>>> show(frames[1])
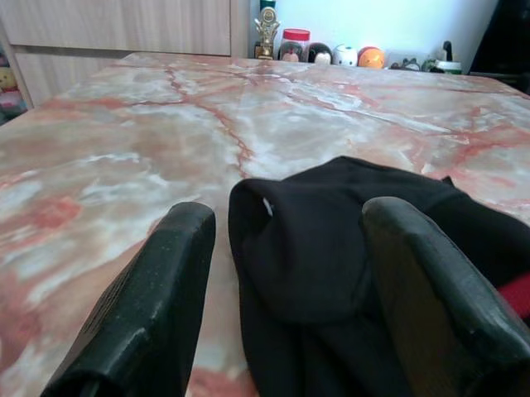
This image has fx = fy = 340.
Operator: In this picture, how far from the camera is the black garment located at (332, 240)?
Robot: 170 mm
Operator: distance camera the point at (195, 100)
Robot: 521 mm
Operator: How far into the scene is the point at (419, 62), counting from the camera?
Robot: 1299 mm
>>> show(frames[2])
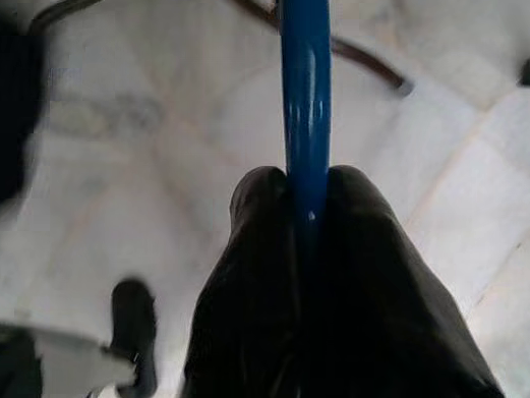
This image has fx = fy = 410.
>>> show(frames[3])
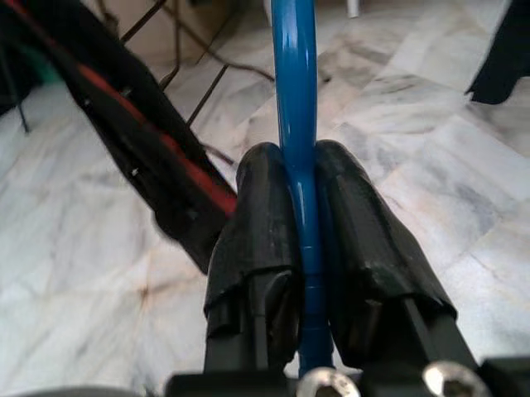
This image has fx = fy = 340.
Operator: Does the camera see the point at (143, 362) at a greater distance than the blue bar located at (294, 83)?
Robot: yes
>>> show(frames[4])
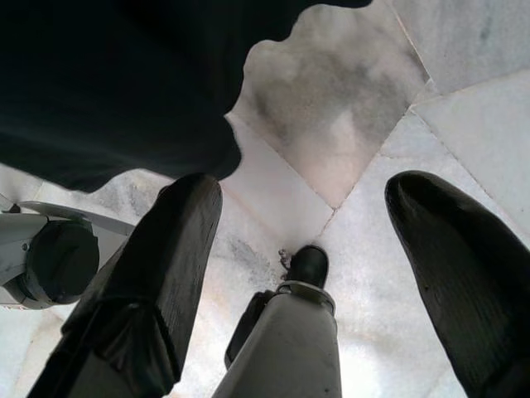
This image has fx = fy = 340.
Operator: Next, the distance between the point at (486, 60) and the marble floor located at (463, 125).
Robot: 115 mm
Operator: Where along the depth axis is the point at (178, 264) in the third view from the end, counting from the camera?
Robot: 629 mm
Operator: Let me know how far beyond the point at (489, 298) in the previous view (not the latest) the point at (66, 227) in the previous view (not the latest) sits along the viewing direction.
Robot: 555 mm
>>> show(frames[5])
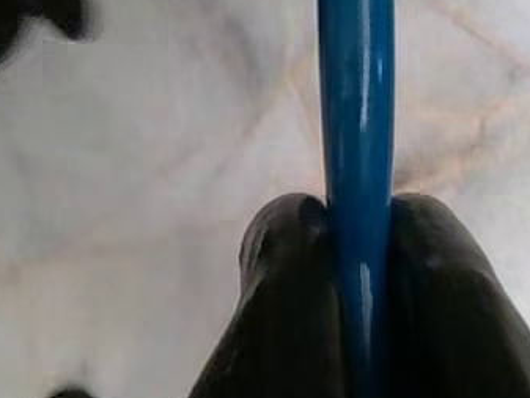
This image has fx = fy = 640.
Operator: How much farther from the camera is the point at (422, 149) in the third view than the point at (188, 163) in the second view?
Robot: 301 mm
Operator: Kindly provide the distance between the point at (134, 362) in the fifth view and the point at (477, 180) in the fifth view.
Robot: 390 mm
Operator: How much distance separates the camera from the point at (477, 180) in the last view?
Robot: 626 mm
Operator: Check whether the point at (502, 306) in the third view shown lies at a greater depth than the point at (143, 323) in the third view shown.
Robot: no
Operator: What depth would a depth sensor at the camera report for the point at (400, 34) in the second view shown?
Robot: 637 mm
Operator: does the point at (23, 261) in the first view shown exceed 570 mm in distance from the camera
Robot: no
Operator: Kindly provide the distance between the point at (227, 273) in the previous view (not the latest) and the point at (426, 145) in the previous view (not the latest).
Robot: 431 mm
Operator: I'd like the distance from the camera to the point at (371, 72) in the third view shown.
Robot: 1219 mm
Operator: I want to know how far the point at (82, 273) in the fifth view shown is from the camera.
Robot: 655 mm
